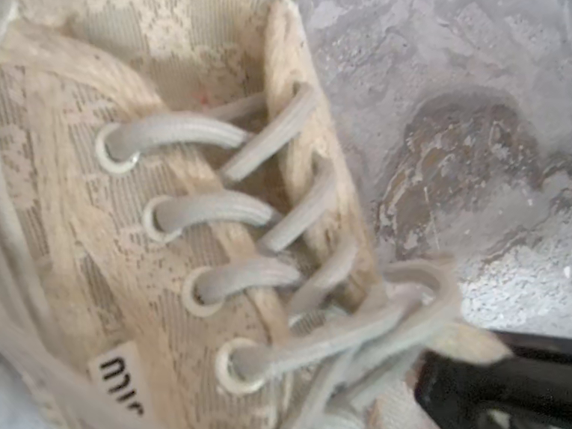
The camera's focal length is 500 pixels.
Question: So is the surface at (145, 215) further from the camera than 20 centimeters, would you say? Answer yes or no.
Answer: No

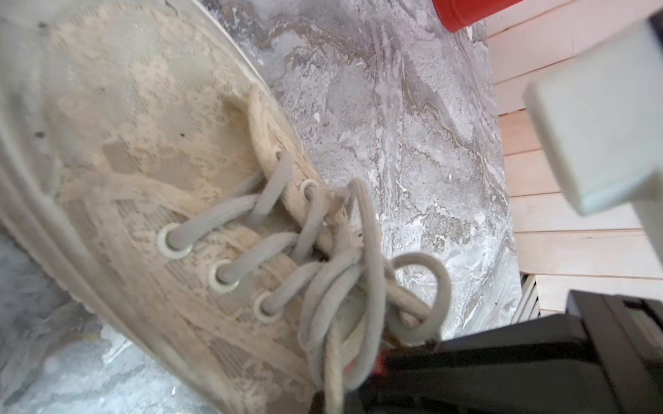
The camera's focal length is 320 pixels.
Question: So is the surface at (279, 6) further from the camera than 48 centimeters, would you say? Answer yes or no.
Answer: No

